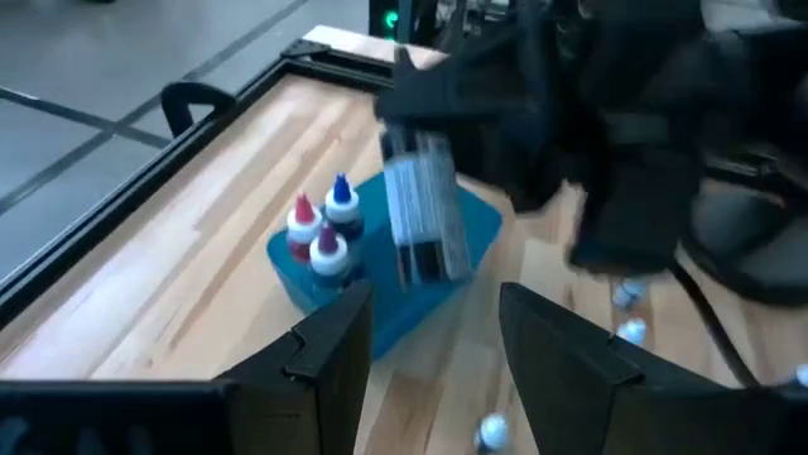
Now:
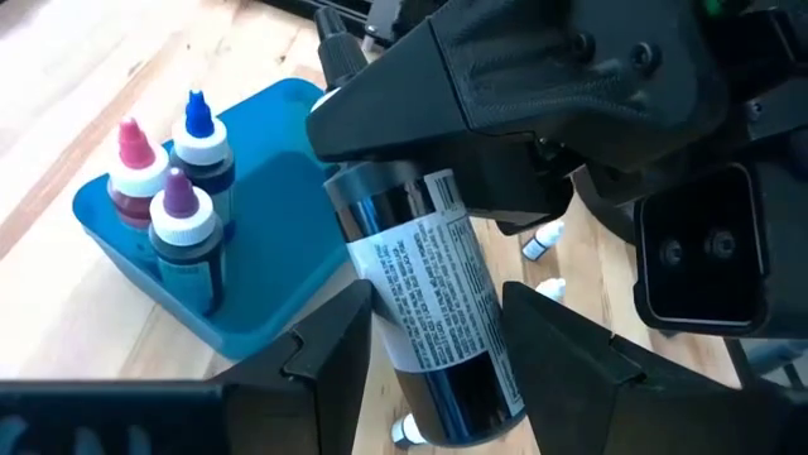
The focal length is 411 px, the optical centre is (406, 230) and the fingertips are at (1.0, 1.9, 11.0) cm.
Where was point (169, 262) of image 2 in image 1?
[319, 287]
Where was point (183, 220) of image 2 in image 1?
[328, 258]
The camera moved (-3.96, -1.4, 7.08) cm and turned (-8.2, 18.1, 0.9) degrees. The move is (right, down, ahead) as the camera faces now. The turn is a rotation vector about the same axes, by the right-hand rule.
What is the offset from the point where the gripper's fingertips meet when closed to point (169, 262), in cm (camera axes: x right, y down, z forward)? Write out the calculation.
Same point in image 1: (319, 287)
Lens distortion: small
Corrected for the turn = (319, 287) rotated by (8.2, -18.1, -0.9) degrees = (170, 233)
Disparity in y = 233 - 262 = -29 px
Pixels from centre = 233 - 230 = 3 px
Depth = (focal length * move down - pixels from centre * move ahead) / disparity = (411 * (-1.4) - 3 * 7.08) / (-29) = (-575.4 - 21.24) / (-29) = -596.64 / (-29) = 20.6 cm
Right of the camera = (x - centre x) * depth / focal length = (169 - 406) * 20.6 / 411 = -11.9 cm
Down from the camera = (y - centre y) * depth / focal length = (262 - 230) * 20.6 / 411 = 1.6 cm
Offset = (right, down, depth) - fingertips = (-11.9, 1.6, 20.6) - (1.0, 1.9, 11.0) = (-12.9, -0.3, 9.6) cm
Between the fingers? no
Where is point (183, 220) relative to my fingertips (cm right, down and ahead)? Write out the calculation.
Same point in image 1: (328, 258)
Lens distortion: small
Corrected for the turn = (328, 258) rotated by (8.2, -18.1, -0.9) degrees = (179, 201)
Disparity in y = 201 - 220 = -19 px
Pixels from centre = 201 - 230 = -29 px
Depth = (focal length * move down - pixels from centre * move ahead) / disparity = (411 * (-1.4) - (-29) * 7.08) / (-19) = (-575.4 - (-205.32)) / (-19) = -370.08 / (-19) = 19.5 cm
Right of the camera = (x - centre x) * depth / focal length = (183 - 406) * 19.5 / 411 = -10.6 cm
Down from the camera = (y - centre y) * depth / focal length = (220 - 230) * 19.5 / 411 = -0.5 cm
Offset = (right, down, depth) - fingertips = (-10.6, -0.5, 19.5) - (1.0, 1.9, 11.0) = (-11.6, -2.4, 8.5) cm
Between the fingers? no
